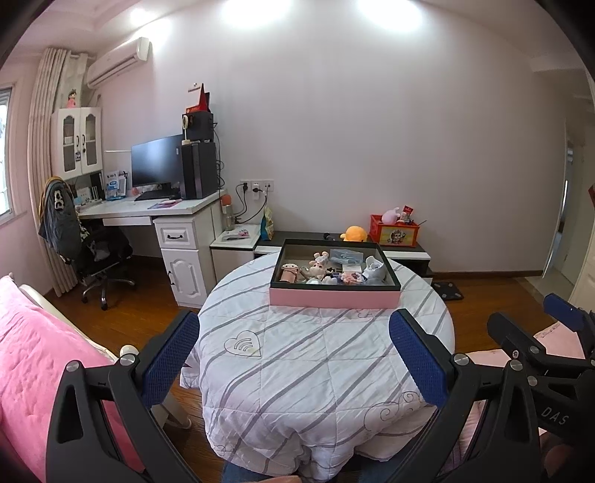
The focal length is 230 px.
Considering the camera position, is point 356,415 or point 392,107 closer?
point 356,415

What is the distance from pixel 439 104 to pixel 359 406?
1.957m

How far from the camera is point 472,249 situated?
166.7 cm

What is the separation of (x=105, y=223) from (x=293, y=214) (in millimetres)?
1467

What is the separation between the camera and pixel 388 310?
457 mm

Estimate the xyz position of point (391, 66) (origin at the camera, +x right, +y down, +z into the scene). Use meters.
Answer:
(0.741, -1.327, 1.197)

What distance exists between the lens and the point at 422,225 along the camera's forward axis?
1.647 meters

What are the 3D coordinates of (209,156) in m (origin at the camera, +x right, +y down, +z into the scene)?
(-0.561, -0.603, 1.413)

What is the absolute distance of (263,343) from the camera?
0.381 meters

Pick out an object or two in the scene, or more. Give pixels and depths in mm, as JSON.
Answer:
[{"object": "pink box", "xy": [335, 298], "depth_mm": 464}, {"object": "little toys", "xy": [323, 268], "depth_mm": 561}]

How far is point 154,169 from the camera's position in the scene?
149.6cm

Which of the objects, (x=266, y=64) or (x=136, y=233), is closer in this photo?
(x=266, y=64)

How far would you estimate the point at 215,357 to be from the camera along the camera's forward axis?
344mm

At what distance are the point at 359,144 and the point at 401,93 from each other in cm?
55.4

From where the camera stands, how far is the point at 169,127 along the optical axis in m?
1.507

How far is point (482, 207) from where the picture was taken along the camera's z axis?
1.507m

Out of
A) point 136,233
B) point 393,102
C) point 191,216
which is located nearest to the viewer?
point 191,216

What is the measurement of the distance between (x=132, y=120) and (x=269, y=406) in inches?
91.66
